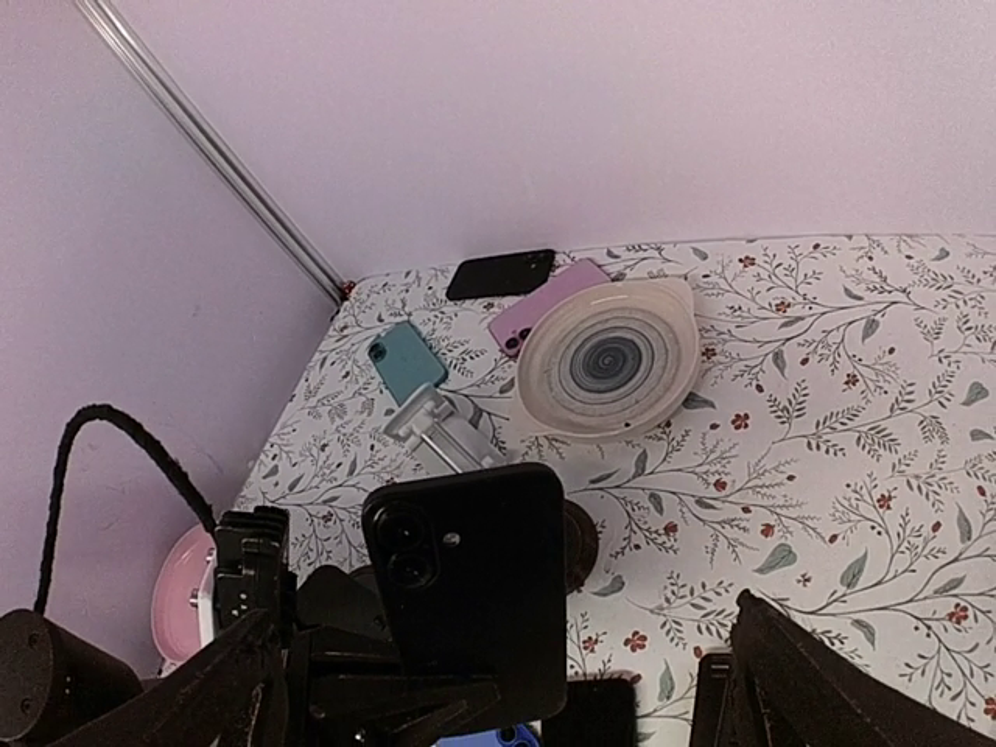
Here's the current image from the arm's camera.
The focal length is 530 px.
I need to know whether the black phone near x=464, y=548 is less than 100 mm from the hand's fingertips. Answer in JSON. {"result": true}
